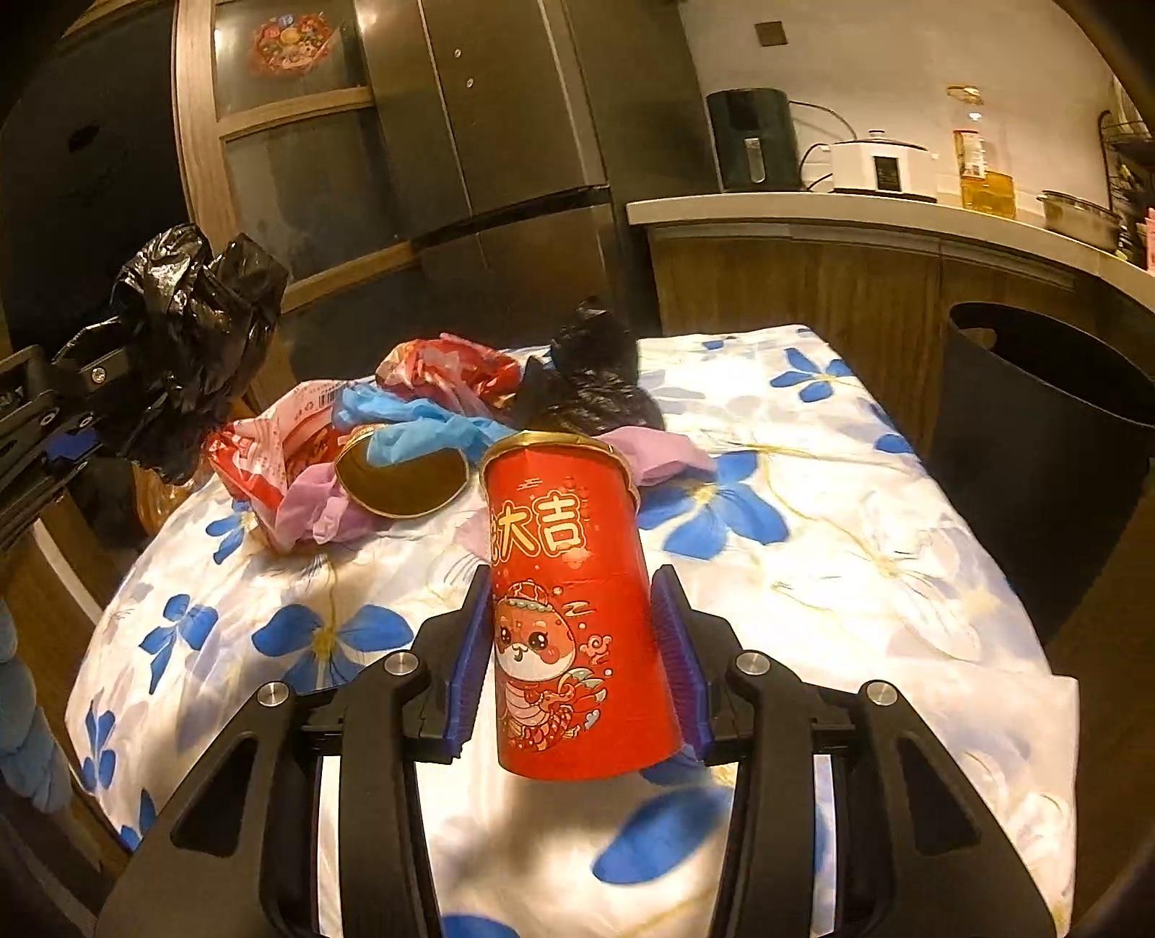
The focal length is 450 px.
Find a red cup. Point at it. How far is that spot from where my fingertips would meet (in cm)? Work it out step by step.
Where the fingertips would meet: pixel (578, 596), depth ~ 12.9 cm
Red cup: pixel (583, 692), depth ~ 8.6 cm
Forward = object depth - fingertip depth = 8.6 - 12.9 = -4.3 cm
Right of the fingertips ~ 0.1 cm
Down from the fingertips ~ 0.9 cm
Straight-line distance = sqrt(forward**2 + right**2 + down**2) = sqrt((-4.3)**2 + 0.1**2 + 0.9**2) = 4.4 cm
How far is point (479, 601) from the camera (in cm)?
10.0
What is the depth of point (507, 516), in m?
0.109
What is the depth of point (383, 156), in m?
1.075
